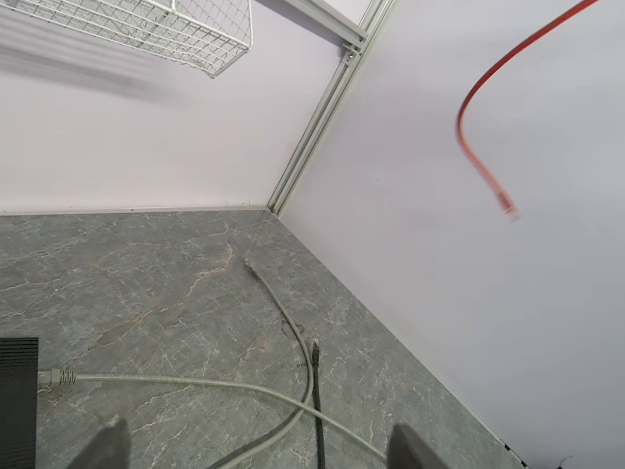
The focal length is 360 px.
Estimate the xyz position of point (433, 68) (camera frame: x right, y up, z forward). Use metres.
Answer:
(0.222, 0.297, 0.760)

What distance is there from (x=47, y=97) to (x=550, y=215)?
0.783m

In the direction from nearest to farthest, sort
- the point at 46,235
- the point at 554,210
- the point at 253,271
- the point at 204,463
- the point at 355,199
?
the point at 204,463 → the point at 46,235 → the point at 253,271 → the point at 554,210 → the point at 355,199

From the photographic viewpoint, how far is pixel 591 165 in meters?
0.659

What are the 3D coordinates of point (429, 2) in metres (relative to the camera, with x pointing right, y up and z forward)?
(0.213, 0.412, 0.753)

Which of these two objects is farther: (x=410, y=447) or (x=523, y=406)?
(x=523, y=406)

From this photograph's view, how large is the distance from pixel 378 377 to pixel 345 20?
23.46 inches

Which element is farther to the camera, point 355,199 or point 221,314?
point 355,199

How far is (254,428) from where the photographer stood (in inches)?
15.84

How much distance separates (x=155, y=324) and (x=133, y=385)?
88 mm

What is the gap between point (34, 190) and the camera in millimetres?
463

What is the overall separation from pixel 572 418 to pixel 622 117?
0.452m

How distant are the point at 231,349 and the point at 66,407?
207mm

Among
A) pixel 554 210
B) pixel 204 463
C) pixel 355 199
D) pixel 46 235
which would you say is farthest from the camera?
pixel 355 199

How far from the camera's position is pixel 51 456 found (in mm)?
268

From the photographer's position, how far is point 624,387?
25.74 inches

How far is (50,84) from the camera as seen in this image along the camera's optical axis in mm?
413

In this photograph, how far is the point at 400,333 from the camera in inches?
31.90

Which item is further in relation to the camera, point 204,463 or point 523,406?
point 523,406

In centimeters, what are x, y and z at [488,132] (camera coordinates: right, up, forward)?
(30.4, 17.0, 72.2)

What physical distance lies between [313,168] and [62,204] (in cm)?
55.8

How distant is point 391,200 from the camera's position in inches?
32.05

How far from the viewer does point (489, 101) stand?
0.719 metres
